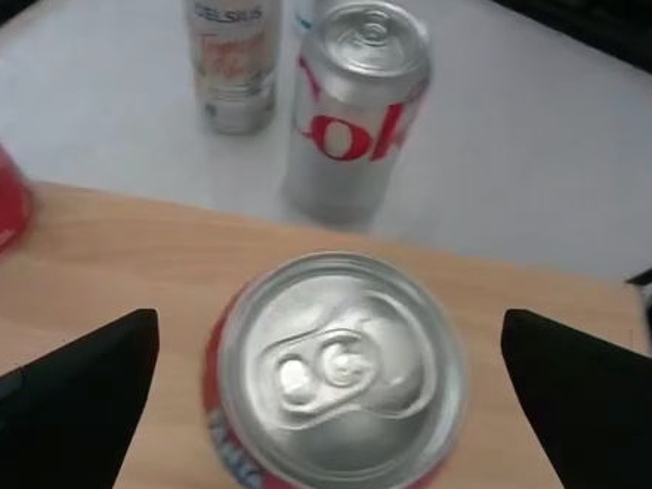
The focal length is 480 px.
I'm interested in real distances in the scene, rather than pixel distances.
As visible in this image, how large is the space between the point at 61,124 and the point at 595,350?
1.142ft

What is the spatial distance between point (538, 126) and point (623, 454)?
1.128ft

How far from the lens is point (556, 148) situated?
36.9 cm

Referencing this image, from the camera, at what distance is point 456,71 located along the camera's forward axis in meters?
0.39

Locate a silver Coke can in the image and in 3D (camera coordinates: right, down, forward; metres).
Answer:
(355, 115), at (0.013, -0.060, 0.224)

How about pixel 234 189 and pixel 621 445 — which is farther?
pixel 234 189

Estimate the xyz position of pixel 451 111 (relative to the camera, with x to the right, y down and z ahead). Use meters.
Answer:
(0.094, -0.101, 0.373)

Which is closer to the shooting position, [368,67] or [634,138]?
[368,67]

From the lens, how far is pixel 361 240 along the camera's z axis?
0.26 metres

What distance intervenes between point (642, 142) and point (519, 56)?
114 mm

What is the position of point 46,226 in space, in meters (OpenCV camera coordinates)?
(-0.145, -0.009, 0.235)

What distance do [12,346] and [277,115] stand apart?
22.9cm

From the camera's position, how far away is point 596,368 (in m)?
0.08

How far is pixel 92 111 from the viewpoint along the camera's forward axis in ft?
1.09

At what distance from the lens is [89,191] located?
24.7cm

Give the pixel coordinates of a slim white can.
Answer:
(231, 49)

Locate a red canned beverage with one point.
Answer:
[339,374]

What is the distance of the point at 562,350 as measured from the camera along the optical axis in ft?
0.29

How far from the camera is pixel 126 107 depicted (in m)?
0.34

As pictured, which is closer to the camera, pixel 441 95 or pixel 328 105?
pixel 328 105
